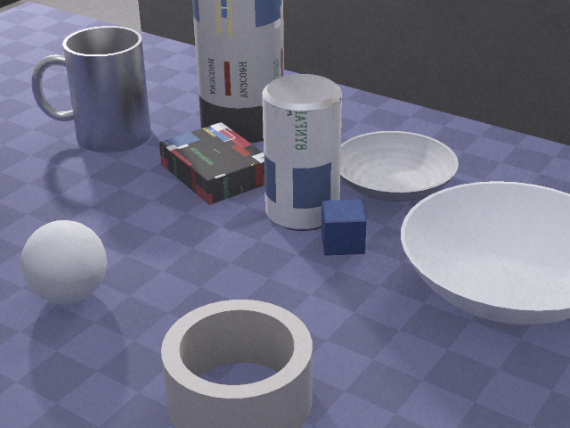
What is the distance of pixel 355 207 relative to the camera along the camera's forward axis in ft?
2.635

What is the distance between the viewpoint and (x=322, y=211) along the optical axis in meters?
0.804

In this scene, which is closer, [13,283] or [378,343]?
[378,343]

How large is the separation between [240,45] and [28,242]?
30.0 centimetres

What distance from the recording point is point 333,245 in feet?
2.618

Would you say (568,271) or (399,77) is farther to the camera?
(399,77)

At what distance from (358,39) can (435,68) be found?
0.120 m

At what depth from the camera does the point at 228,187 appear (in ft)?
2.876

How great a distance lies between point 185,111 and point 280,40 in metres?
0.151

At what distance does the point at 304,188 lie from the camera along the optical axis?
31.81 inches

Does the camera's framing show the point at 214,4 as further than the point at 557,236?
Yes

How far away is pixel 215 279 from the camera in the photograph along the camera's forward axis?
30.63 inches

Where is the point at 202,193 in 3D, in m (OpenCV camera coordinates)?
(-0.075, -0.018, 0.877)

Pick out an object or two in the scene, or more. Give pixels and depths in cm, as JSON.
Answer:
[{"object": "bowl", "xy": [494, 250], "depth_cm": 79.9}]

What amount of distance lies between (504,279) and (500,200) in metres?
0.078

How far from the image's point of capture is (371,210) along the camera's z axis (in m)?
0.862

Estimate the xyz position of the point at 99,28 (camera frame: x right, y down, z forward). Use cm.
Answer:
(-18.6, -18.6, 96.6)

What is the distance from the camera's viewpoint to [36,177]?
920mm
